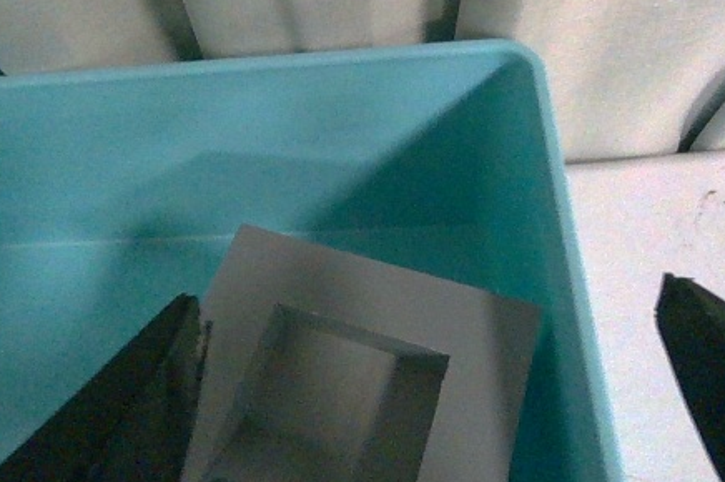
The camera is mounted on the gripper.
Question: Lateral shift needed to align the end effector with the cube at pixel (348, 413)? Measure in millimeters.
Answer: Left by 8 mm.

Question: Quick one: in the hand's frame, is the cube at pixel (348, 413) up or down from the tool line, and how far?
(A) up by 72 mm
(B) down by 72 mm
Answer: B

